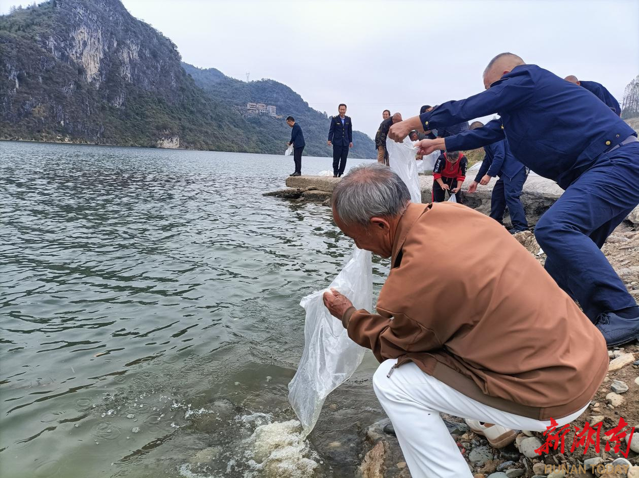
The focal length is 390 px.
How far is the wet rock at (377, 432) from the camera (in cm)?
251.4
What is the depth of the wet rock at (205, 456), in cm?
241.8
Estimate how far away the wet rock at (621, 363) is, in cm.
230.7
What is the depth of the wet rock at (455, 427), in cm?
235.2
